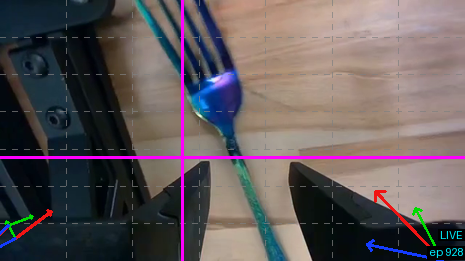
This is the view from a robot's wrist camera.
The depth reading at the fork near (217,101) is 0.106 m.
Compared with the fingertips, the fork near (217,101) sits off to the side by 0.017 m to the left.
